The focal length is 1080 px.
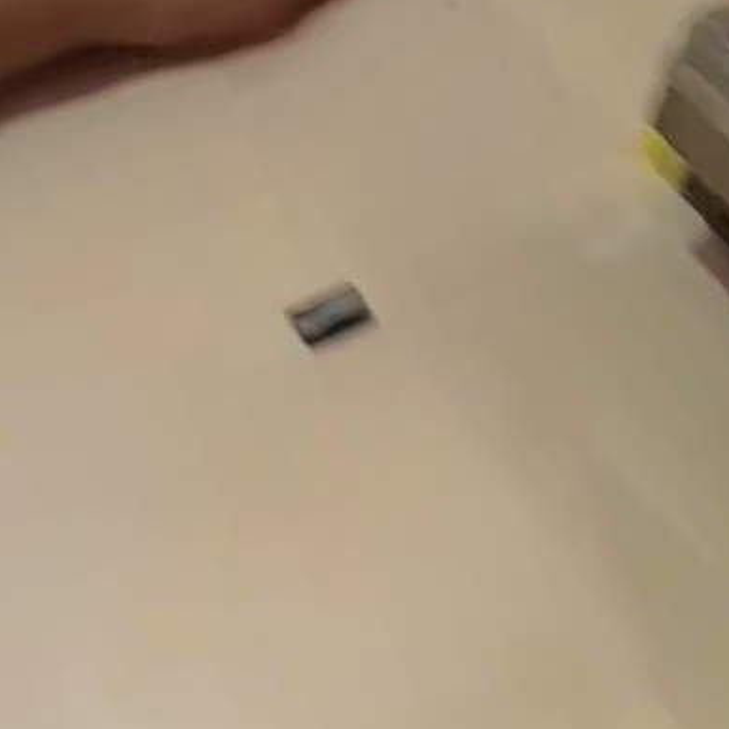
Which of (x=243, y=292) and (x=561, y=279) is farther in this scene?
(x=561, y=279)

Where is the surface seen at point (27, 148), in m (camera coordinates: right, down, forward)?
(-0.111, -0.071, 0.359)

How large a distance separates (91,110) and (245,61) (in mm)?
59

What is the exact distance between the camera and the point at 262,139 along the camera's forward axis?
384mm

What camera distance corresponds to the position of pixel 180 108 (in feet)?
1.24

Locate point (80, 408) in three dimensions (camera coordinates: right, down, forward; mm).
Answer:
(-100, 15, 384)

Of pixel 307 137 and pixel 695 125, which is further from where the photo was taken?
pixel 307 137

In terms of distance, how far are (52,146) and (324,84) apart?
0.328 ft

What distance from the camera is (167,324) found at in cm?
37.6

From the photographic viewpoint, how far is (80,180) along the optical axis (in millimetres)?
358

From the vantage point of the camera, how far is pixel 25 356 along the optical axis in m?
0.37

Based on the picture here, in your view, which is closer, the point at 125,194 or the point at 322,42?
the point at 125,194

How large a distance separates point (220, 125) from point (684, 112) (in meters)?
0.17

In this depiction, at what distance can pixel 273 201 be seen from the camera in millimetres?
386

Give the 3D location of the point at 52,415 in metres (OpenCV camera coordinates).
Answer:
(-0.109, 0.018, 0.382)

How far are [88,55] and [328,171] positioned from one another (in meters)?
0.09

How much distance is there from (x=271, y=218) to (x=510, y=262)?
9.6 cm

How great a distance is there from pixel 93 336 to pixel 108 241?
0.110 ft

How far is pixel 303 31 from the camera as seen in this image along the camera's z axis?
0.40 metres

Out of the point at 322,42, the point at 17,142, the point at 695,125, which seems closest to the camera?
the point at 695,125

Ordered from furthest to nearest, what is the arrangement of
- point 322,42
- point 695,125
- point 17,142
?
point 322,42
point 17,142
point 695,125

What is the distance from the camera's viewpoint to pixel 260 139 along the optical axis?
0.38 metres

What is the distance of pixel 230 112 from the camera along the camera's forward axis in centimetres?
38.4
